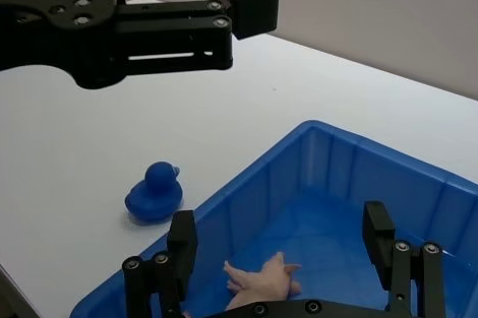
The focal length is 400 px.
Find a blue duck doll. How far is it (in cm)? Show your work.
Pixel: (156, 194)
Endpoints: (138, 220), (178, 169)
Size in pixels = sqrt((178 - 138)^2 + (220 - 169)^2) = 65 px
Actual size: about 5.5 cm
Depth = focal length * actual size / size in pixels = 400 * 5.5 / 65 = 33.8 cm
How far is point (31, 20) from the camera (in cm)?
12.3
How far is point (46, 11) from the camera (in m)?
0.121
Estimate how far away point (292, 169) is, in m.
0.350
